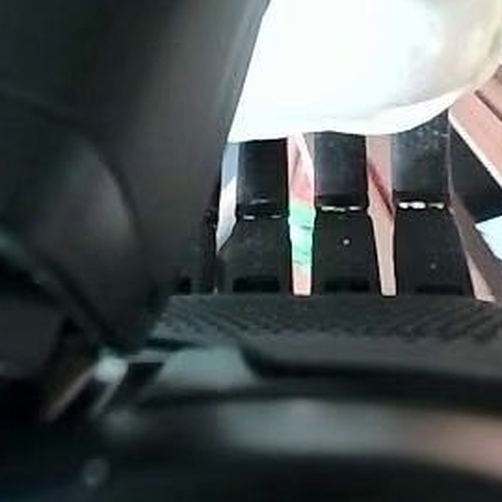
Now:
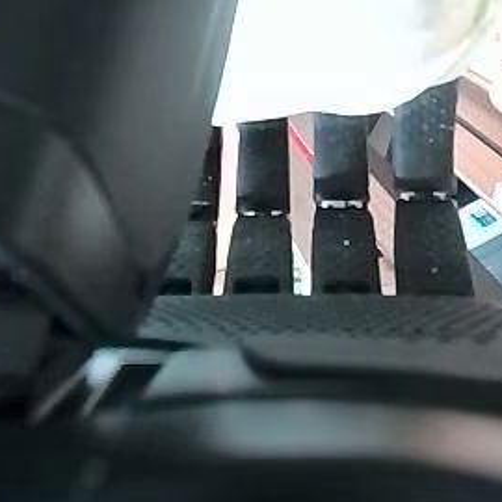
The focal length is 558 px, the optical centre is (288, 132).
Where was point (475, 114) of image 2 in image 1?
out of view
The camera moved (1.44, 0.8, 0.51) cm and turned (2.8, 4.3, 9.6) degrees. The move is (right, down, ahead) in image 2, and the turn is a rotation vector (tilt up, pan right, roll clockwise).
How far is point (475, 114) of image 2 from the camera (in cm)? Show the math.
In image 1: out of view, so can't triangulate
Depth: about 69.6 cm
